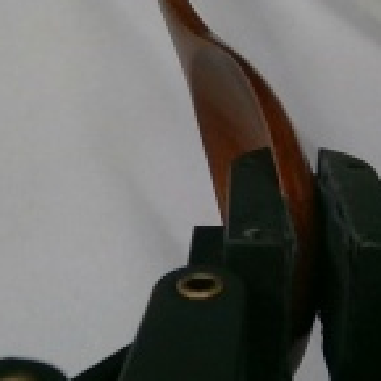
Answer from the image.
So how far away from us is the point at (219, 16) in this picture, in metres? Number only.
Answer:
0.207
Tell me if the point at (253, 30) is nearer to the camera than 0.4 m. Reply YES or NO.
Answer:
YES
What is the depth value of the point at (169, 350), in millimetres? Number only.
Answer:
59
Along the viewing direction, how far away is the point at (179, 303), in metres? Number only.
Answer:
0.067
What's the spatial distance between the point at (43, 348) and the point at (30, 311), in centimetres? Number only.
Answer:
1.2
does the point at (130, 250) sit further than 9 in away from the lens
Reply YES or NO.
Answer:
NO
